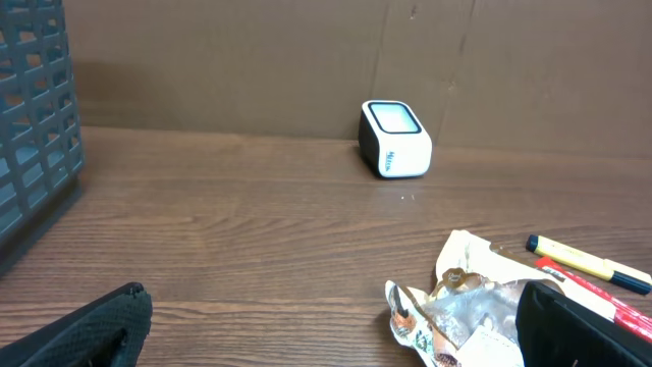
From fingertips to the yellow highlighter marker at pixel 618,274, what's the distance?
About 410 mm.
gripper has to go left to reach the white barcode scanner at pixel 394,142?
Nope.
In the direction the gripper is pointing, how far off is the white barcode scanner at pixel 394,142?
About 394 mm.
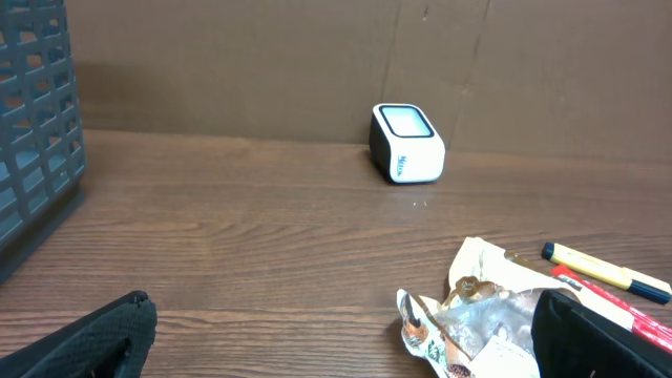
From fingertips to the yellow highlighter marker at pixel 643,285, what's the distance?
About 412 mm.
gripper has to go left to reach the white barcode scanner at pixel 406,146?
Nope.
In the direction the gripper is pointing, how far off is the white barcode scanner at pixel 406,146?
About 394 mm.
